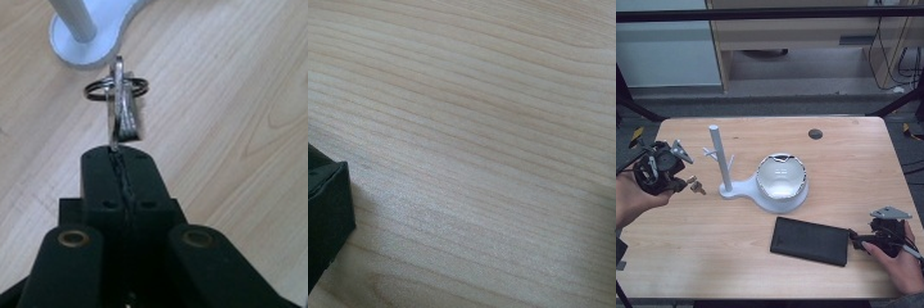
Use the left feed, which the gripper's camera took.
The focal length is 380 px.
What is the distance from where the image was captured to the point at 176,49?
310 mm

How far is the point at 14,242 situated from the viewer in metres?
0.302

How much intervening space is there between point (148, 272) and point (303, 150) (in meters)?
0.248

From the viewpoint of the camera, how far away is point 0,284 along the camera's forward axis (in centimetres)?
30.0

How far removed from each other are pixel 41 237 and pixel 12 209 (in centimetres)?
3.4

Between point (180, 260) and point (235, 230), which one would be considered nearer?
point (180, 260)

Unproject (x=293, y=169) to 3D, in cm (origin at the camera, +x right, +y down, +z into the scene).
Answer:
(9.9, 1.2, 30.3)

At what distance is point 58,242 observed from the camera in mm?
70

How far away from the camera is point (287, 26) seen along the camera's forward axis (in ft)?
1.017

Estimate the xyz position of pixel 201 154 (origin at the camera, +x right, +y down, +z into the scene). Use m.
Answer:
(0.034, 0.000, 0.304)

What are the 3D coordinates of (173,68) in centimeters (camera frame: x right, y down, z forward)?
(1.3, -6.8, 30.9)

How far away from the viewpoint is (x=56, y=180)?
305 millimetres

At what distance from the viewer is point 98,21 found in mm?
300

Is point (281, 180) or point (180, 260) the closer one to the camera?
point (180, 260)

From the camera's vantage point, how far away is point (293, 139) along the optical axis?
30.4 cm

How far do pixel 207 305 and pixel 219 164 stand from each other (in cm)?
24.9

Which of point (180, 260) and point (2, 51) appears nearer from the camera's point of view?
point (180, 260)

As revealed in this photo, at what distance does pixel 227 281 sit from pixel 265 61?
27.0 cm

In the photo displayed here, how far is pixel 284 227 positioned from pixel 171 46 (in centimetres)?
16.1

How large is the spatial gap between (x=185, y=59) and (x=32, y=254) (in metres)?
0.202

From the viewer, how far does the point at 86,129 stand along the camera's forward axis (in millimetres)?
307
